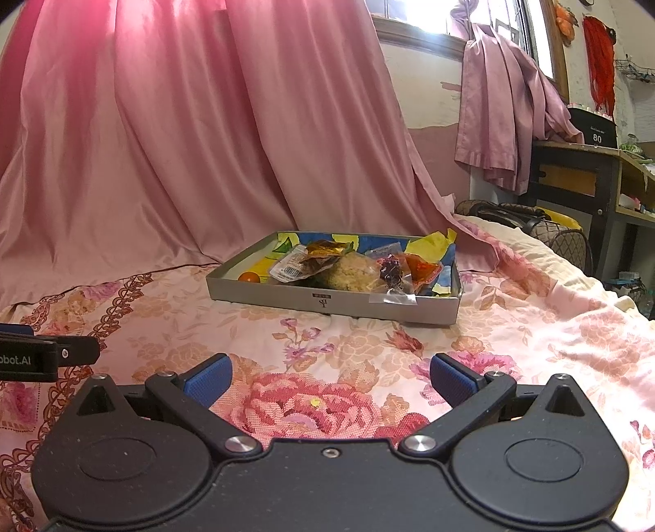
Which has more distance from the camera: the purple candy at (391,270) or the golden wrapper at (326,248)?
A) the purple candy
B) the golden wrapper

B

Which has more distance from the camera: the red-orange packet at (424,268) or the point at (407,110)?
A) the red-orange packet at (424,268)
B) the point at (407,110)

B

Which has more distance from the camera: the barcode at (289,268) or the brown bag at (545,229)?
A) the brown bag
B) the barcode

A

